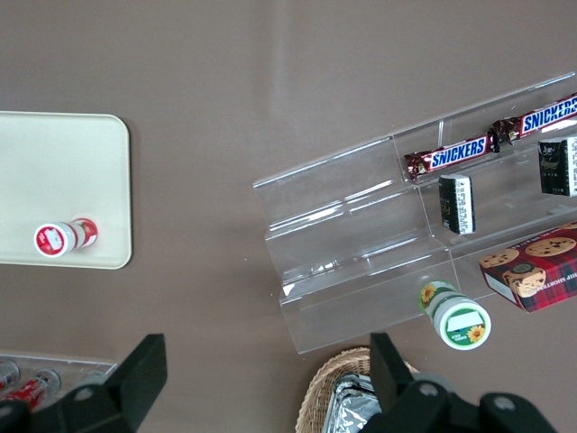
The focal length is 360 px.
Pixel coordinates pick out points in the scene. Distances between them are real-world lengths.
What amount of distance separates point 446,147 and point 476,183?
0.367ft

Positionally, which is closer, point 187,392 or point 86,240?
point 86,240

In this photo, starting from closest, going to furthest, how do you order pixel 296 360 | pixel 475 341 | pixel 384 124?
pixel 475 341 → pixel 384 124 → pixel 296 360

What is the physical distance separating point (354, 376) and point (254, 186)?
356 millimetres

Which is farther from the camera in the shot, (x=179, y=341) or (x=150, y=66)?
(x=179, y=341)

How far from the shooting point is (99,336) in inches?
25.39

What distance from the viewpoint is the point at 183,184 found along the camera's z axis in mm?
596

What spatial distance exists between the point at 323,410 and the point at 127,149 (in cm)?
55.6

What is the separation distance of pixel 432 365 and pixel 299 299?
28.1 cm

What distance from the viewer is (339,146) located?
573mm

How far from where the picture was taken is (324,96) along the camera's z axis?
565mm

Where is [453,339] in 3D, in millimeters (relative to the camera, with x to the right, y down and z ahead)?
(152, 120, 343)

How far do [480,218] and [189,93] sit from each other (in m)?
0.505

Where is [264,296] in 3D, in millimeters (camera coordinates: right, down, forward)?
(-51, 143, 620)

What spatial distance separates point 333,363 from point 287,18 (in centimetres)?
55.7

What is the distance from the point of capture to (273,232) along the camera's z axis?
1.944 feet

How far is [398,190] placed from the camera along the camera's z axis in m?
0.571

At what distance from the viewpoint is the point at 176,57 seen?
0.567 m

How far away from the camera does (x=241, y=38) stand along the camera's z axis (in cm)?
55.7

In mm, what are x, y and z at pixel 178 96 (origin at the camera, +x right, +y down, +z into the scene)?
(-185, -188, 576)

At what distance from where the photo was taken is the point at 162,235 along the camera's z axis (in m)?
0.609

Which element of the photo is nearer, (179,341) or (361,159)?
(361,159)

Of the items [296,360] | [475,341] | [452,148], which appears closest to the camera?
[475,341]
